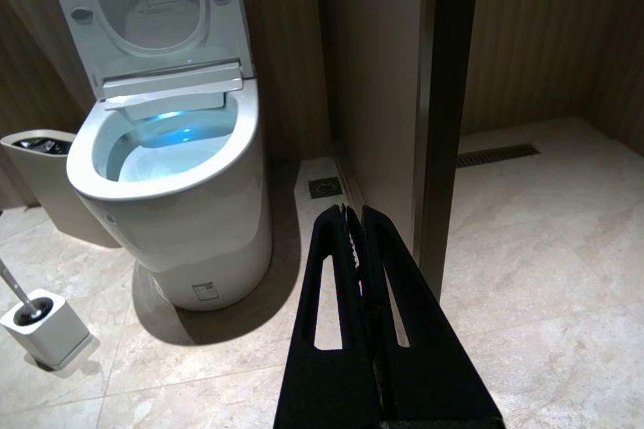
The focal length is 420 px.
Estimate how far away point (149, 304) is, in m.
1.042
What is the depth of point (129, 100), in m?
0.971
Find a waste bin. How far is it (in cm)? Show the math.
Position in the image: (45, 174)
Opposite edges: (32, 130), (104, 246)
Span in the image = √((104 - 32)² + (246 - 130)²) = 137 px
Physical span ≈ 38.3 cm
Distance from the camera = focal length · physical span / span in the image = 420 · 38.3 / 137 = 117.4 cm
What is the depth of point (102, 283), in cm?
111.7
